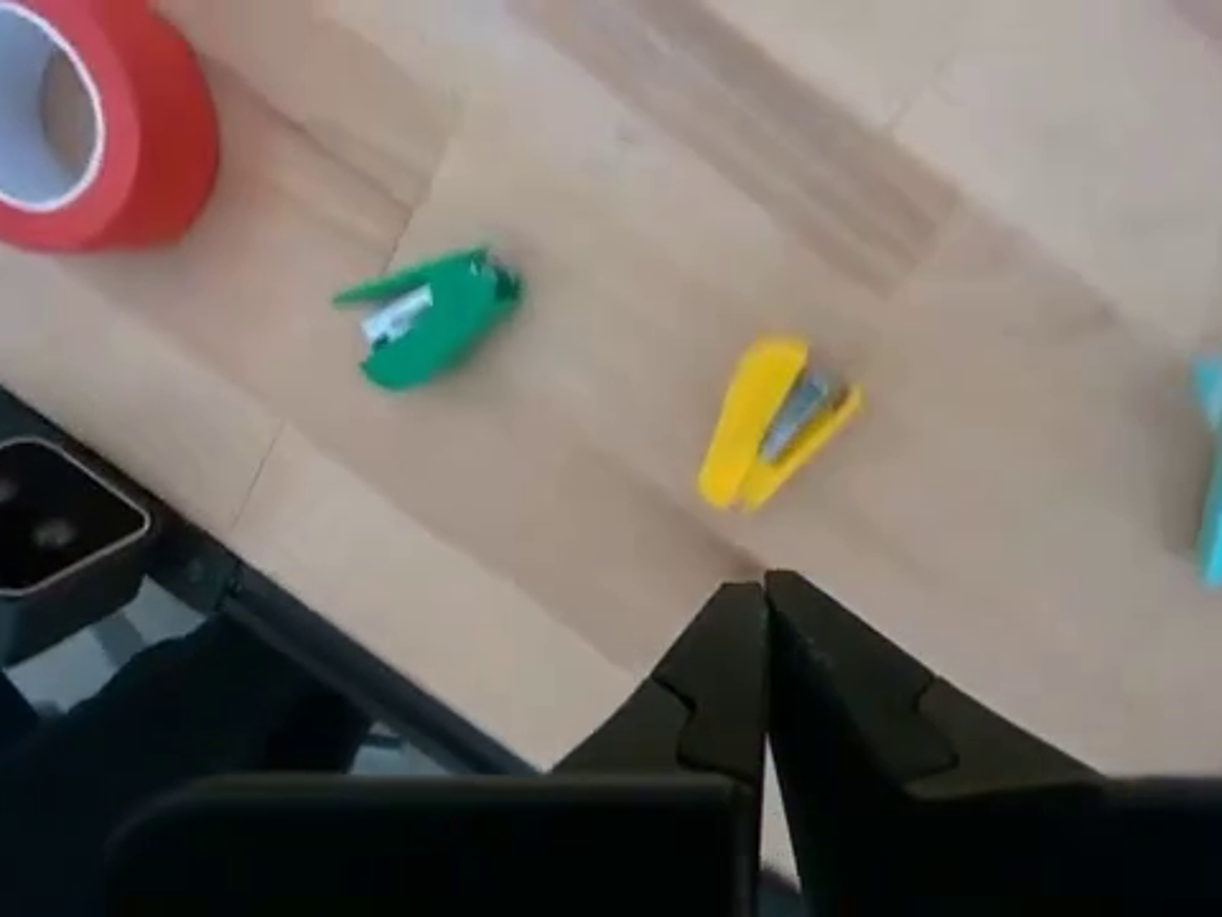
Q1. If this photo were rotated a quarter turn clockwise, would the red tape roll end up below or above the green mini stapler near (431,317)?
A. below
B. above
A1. B

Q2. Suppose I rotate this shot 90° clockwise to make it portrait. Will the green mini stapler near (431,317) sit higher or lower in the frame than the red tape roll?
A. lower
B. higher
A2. A

